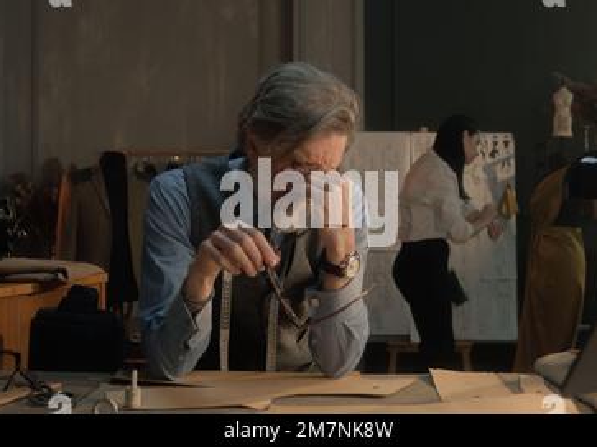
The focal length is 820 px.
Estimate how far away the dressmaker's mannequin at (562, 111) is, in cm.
302.7
